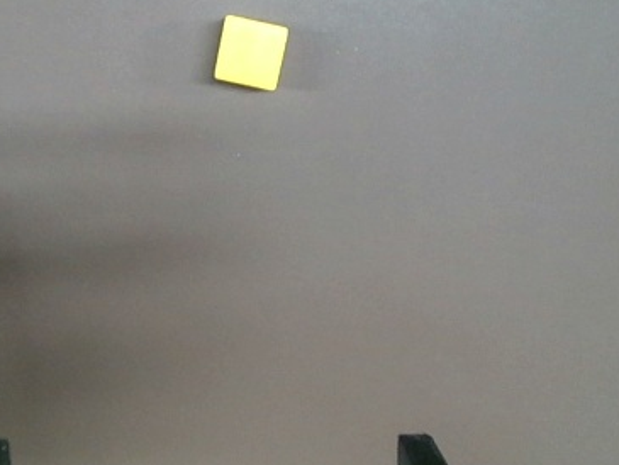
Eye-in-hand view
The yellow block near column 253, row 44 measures 5.0 centimeters across.
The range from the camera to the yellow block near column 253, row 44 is 51.4 centimeters.
